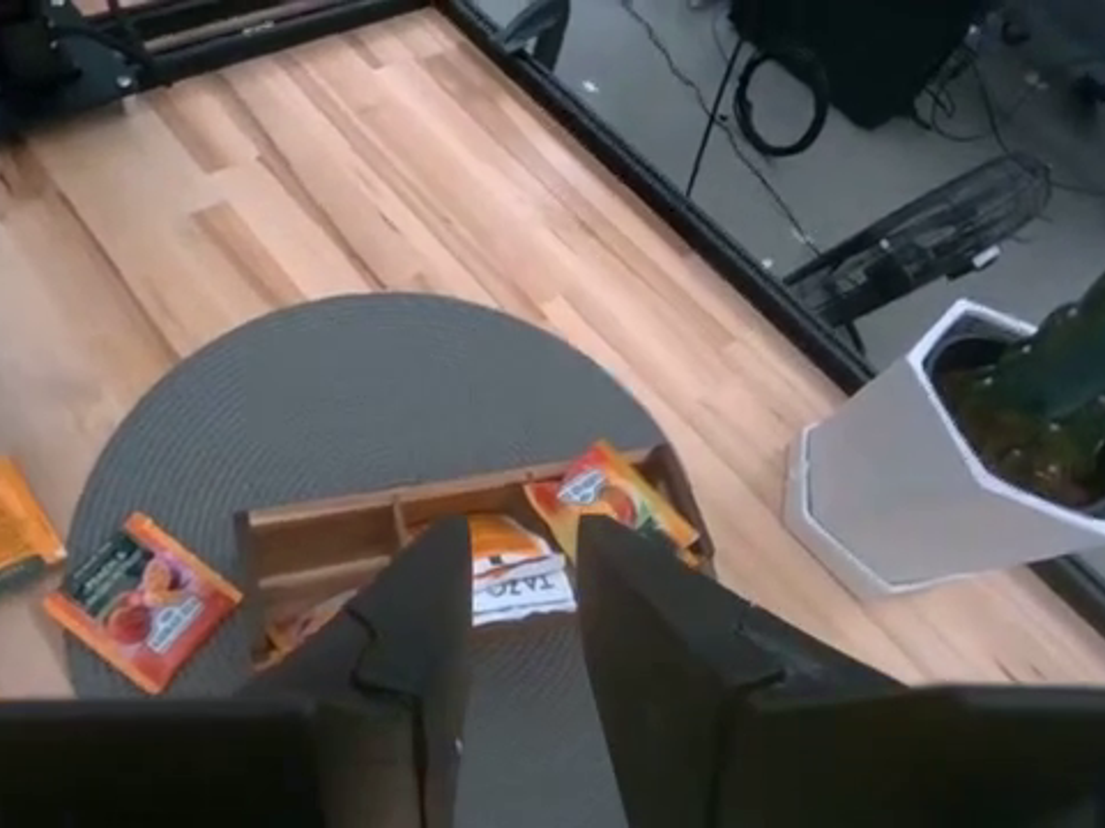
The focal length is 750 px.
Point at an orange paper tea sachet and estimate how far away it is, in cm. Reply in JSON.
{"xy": [141, 599], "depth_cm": 38.7}
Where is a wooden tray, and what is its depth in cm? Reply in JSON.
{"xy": [316, 543], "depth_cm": 39.5}
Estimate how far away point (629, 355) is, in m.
0.538
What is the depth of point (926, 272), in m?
1.350
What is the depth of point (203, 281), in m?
0.501
